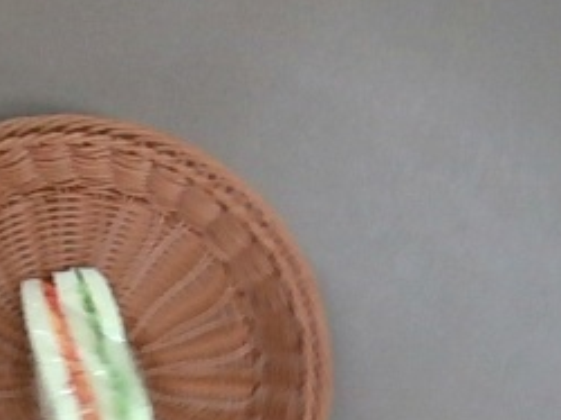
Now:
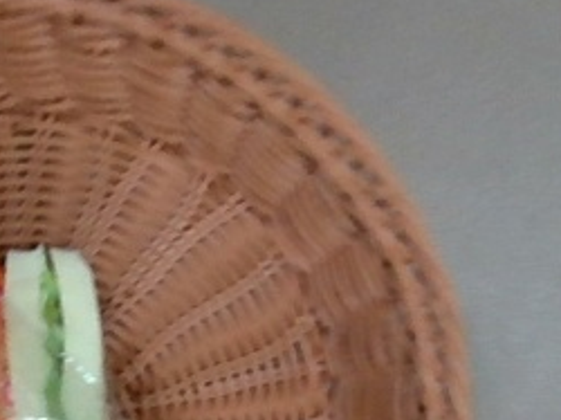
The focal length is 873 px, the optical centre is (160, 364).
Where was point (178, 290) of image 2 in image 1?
[154, 282]
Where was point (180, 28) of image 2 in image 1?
[143, 143]
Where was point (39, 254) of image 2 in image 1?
[72, 273]
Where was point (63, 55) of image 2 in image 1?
[75, 160]
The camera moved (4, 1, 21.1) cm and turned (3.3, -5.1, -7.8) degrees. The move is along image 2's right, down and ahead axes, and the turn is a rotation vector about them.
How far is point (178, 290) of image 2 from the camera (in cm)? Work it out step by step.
Same point in image 1: (154, 282)
Lens distortion: small
With the camera's turn undone = (154, 282) rotated by (-3.3, 5.1, 7.8) degrees = (239, 337)
Shift in x = 239 - 178 = 61 px
Pixels from centre = 239 - 160 = 79 px
Depth = (focal length * move right - pixels from centre * move ahead) / shift = (873 * 4 - 79 * 21.1) / 61 = (3492 - 1666.9) / 61 = 1825.1 / 61 = 29.9 cm
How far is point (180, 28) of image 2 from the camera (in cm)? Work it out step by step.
Same point in image 1: (143, 143)
Lens distortion: small
With the camera's turn undone = (143, 143) rotated by (-3.3, 5.1, 7.8) degrees = (247, 200)
Shift in y = 200 - 28 = 172 px
Pixels from centre = 200 - 364 = -164 px
Depth = (focal length * move down - pixels from centre * move ahead) / shift = (873 * 1 - (-164) * 21.1) / 172 = (873 - (-3460.4)) / 172 = 4333.4 / 172 = 25.2 cm
